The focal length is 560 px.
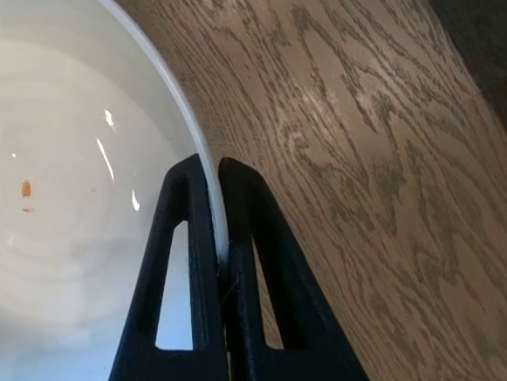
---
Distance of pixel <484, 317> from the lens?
26.6 inches.
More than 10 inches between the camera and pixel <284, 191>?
Yes.
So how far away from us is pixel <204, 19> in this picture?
23.9 inches.
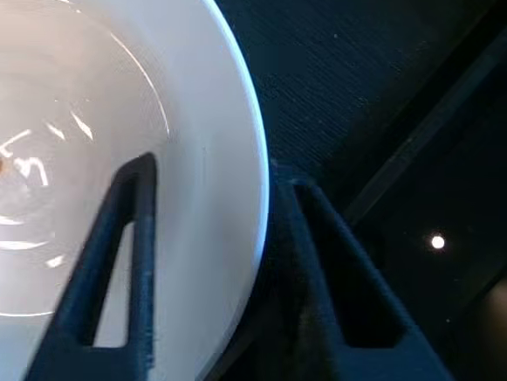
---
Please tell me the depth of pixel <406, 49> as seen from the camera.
6.1 inches.
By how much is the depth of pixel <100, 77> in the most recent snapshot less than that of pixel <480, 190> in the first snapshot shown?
20.0 inches.
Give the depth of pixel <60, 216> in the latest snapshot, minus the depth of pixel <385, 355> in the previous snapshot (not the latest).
-20.5 inches.
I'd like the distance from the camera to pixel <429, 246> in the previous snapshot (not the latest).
26.0 inches.
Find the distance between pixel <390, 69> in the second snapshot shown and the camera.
6.1 inches.
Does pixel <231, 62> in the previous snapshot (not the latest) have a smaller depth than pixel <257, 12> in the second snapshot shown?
No.
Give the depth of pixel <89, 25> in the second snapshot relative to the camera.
5.5 inches.
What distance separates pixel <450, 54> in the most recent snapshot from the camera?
6.2 inches.
